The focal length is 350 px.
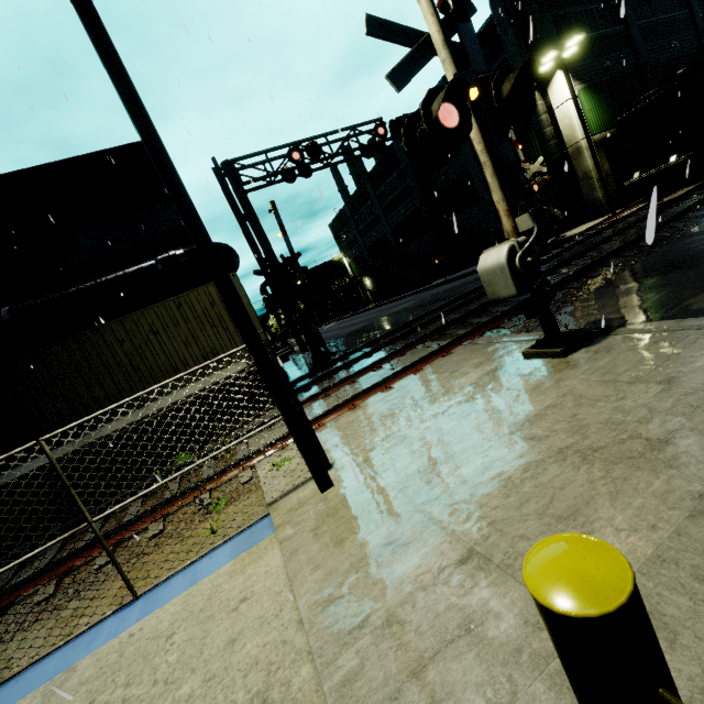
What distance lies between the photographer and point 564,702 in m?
1.51

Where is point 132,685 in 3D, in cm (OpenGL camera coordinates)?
(-175, -267, -281)

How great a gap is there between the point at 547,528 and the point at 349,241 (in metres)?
56.2

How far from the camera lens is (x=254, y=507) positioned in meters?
5.04

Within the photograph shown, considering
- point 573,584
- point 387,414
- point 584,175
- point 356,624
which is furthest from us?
point 584,175

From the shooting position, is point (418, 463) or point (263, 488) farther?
point (263, 488)

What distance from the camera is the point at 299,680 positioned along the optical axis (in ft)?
7.34

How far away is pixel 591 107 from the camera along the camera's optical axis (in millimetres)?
22422

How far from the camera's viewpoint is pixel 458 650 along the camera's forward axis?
1892 millimetres

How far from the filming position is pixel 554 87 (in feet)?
71.3

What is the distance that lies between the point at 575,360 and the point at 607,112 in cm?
2776

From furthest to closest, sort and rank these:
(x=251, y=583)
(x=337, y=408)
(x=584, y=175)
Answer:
1. (x=584, y=175)
2. (x=337, y=408)
3. (x=251, y=583)

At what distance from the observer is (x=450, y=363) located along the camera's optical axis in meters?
6.97

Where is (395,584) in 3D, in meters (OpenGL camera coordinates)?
(0.31, -1.64, -2.48)

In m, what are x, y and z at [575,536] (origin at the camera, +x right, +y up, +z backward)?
(0.54, -0.44, -0.84)

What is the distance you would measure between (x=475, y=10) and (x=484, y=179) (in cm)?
2749

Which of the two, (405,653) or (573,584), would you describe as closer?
(573,584)

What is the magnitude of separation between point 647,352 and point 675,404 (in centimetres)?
127

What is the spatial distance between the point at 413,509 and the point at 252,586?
1.69 metres

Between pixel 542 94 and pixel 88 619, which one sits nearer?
pixel 88 619

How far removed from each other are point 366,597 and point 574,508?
5.16 ft

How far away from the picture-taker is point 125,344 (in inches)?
371

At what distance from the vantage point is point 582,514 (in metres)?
2.36
